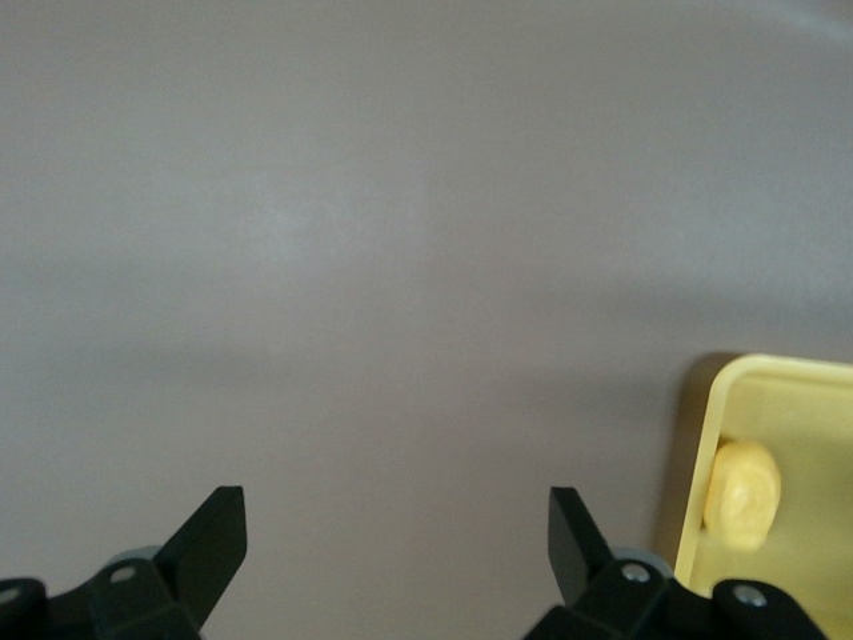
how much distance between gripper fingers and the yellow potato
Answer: 0.379 m
